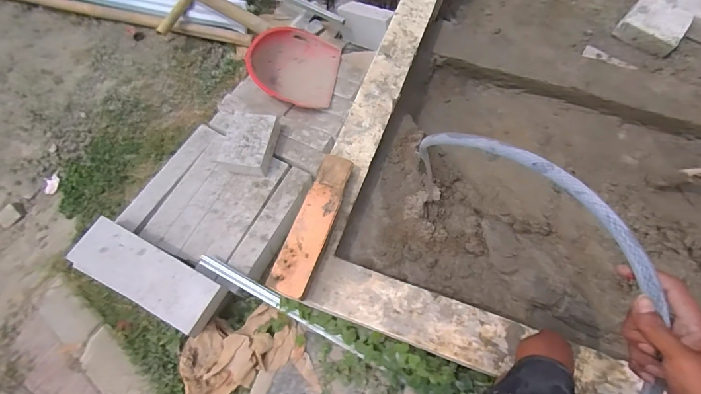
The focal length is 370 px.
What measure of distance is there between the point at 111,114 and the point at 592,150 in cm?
235.6

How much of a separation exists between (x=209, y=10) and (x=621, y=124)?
214.3 cm

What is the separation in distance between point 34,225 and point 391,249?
1840 mm

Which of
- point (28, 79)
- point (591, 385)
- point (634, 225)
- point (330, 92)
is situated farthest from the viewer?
point (28, 79)

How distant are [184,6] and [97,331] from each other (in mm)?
1731

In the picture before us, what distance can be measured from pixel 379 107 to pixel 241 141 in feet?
2.017

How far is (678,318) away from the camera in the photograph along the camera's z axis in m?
0.351

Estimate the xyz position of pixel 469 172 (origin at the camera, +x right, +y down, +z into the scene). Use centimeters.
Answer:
(46.5, -9.7, 143.4)

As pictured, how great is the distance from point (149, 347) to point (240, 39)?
5.340 feet

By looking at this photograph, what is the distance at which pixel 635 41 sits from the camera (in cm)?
164.0

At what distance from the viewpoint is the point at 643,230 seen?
1244mm

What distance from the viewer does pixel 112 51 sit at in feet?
7.119

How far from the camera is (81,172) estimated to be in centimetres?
190.4

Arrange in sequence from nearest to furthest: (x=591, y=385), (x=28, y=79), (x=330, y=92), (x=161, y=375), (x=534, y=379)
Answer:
(x=534, y=379) → (x=591, y=385) → (x=161, y=375) → (x=330, y=92) → (x=28, y=79)

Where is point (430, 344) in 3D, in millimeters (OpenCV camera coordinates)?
(227, 421, 1049)

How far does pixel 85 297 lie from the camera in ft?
5.452

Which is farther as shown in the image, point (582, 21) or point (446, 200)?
point (582, 21)

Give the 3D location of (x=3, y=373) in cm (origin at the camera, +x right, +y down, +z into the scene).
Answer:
(-145.0, 73.9, 153.9)

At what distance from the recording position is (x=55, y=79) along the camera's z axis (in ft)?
6.798

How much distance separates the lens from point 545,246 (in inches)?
48.59

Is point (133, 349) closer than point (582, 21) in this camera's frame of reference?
Yes

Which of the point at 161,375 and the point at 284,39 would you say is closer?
the point at 161,375

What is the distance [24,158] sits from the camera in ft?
6.273
